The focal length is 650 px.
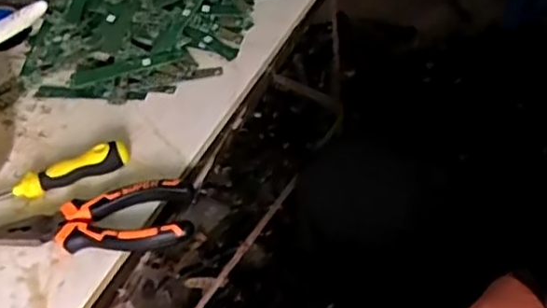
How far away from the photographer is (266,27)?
58.2cm

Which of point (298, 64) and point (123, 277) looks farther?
point (298, 64)

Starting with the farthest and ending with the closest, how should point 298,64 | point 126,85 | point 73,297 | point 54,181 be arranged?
point 298,64 > point 126,85 > point 54,181 > point 73,297

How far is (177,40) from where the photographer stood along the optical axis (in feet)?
1.86

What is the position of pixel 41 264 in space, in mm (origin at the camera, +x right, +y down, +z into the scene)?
(-158, 75, 454)

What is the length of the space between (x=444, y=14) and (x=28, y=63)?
0.73 meters

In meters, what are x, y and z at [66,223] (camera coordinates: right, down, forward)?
(-0.143, 0.048, 0.459)

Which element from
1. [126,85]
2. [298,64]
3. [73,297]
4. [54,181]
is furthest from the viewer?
[298,64]

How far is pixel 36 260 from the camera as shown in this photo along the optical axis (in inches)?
18.03

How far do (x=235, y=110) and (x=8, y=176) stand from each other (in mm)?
181

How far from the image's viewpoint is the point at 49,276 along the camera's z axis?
0.45 meters

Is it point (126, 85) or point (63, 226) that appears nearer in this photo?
point (63, 226)

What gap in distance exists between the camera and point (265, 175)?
3.282ft

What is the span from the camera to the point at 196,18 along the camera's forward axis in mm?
577

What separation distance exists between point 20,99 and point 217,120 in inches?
6.83

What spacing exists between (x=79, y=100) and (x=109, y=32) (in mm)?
70

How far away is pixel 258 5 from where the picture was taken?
60.3 centimetres

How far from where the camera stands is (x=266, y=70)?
1.863ft

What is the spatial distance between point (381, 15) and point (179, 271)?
56.0 centimetres

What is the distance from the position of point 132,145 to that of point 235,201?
1.540 feet

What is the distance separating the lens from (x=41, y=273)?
0.45 meters

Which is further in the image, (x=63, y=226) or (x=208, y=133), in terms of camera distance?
(x=208, y=133)

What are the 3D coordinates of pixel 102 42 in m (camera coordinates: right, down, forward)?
(-0.151, -0.098, 0.574)
